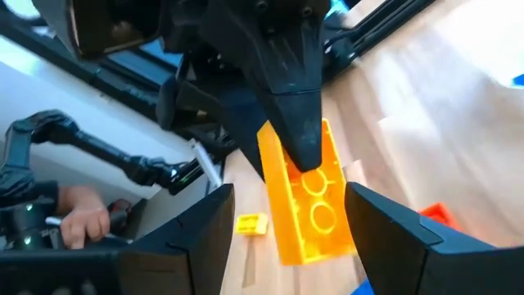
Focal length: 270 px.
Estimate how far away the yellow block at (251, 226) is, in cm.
48.1
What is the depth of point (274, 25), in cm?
12.6
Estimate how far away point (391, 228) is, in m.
0.073
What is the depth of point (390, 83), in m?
0.425
